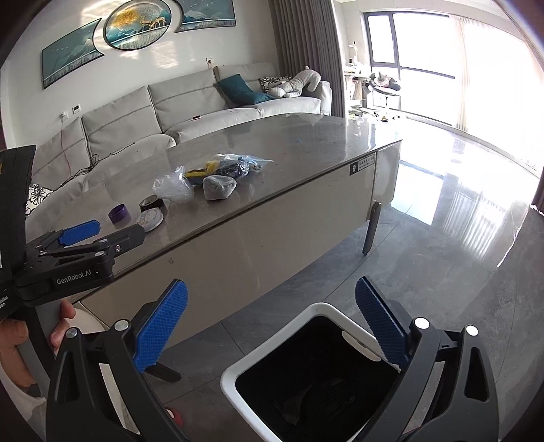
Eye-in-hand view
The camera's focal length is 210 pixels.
From where the picture was taken, the spot at pixel (182, 288) is about 10.1 cm away.
The distance from the camera to the spot at pixel (258, 186) is 35.9 cm.
The distance between the lens and the spot at pixel (205, 238) is 29.5 cm.
The distance from the camera to the spot at pixel (369, 77) exceeds that to the spot at pixel (334, 218) by 198.0 cm.
Looking at the spot at pixel (412, 149) and the spot at pixel (316, 201), the one further back is the spot at pixel (412, 149).
The actual distance between the spot at pixel (182, 288) and the spot at pixel (316, 201) is close to 34.7 cm.
